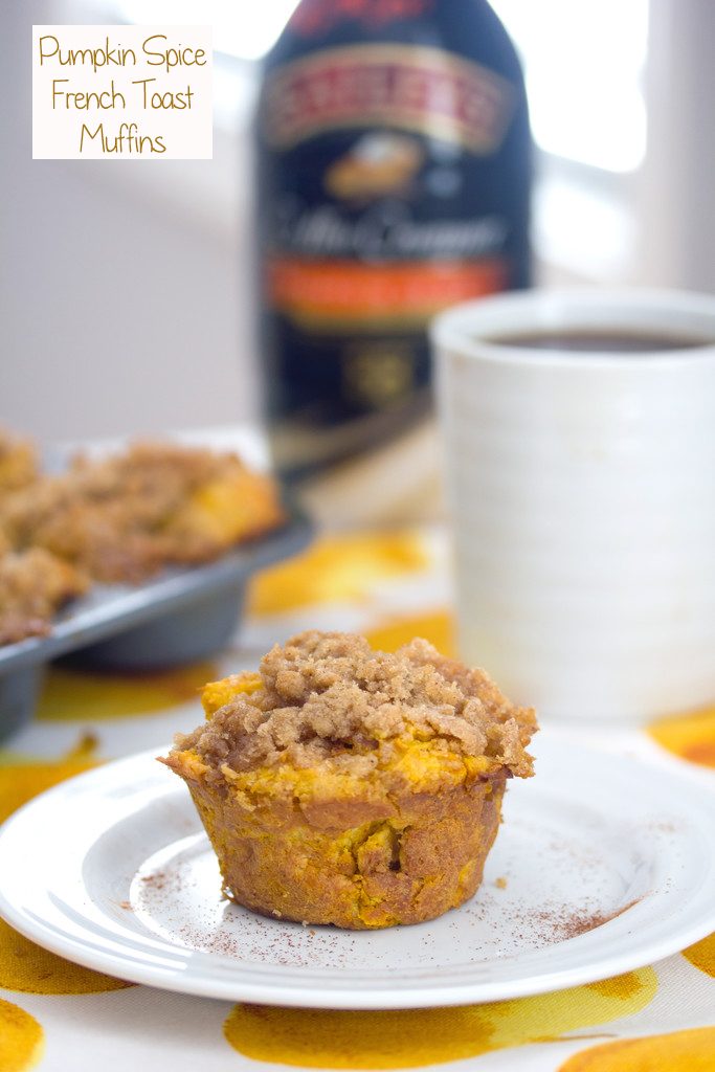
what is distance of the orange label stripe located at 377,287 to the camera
72.3 centimeters
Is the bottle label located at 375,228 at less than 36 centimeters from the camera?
no
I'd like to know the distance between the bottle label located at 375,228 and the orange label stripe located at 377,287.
1.9 centimeters
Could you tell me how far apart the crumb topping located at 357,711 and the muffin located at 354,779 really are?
1.4 centimeters
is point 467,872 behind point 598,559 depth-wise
no
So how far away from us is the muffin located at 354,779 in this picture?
45.9 centimeters
